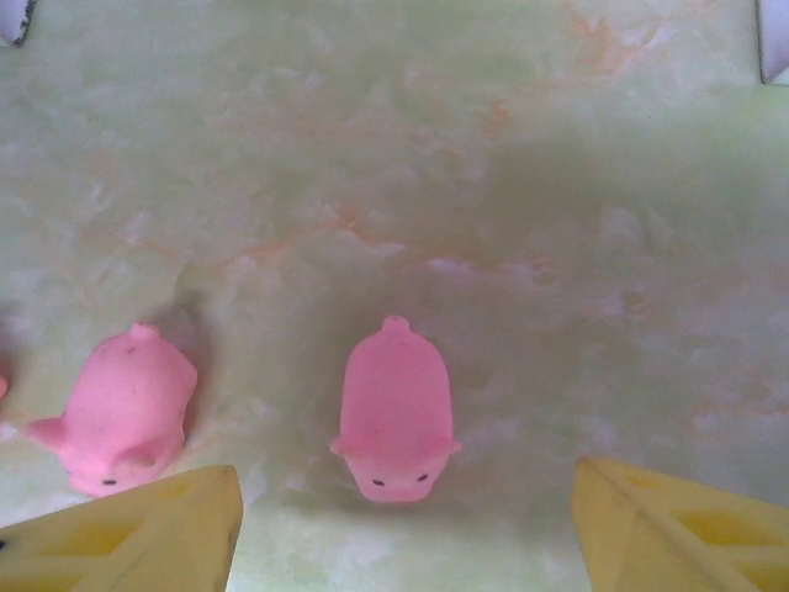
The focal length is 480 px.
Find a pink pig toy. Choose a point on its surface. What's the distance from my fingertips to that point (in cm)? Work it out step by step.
Where the fingertips would meet: at (406, 485), depth ≈ 9.3 cm
Pink pig toy: at (116, 437), depth ≈ 12.2 cm
Ahead = object depth − fingertip depth = 12.2 − 9.3 = 2.9 cm
Right of the fingertips ≈ -7.4 cm
Down from the fingertips ≈ 0.0 cm
Distance = √(ahead² + right² + down²) = √(2.9² + (-7.4)² + 0.0²) = 7.9 cm
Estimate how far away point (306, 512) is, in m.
0.142
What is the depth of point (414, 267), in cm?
15.7
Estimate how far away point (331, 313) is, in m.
0.154
